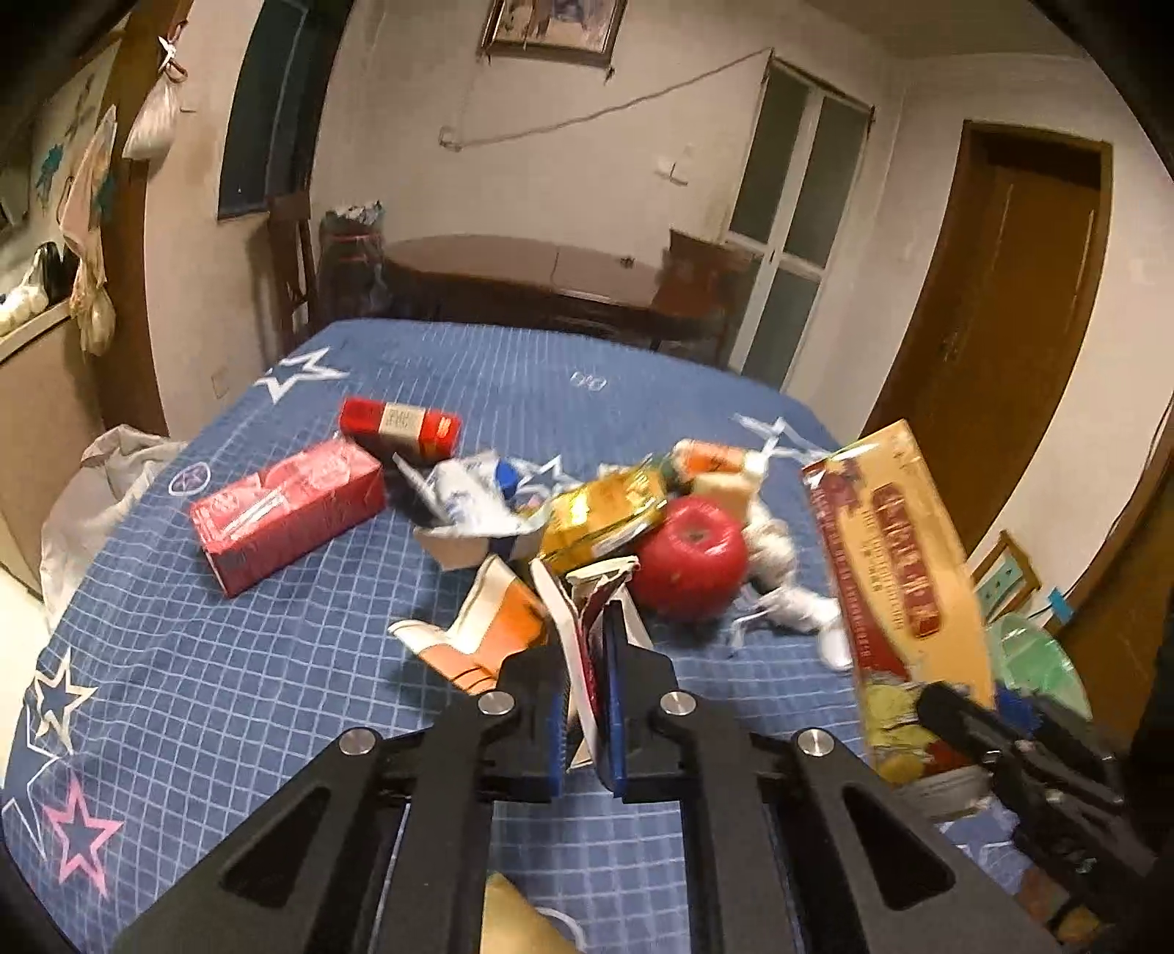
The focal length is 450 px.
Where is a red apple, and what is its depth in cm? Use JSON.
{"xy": [690, 574], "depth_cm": 23.8}
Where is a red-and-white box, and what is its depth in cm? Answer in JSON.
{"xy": [295, 505], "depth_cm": 22.8}
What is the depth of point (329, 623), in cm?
21.2
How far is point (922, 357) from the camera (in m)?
1.503
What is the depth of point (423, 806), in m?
0.050
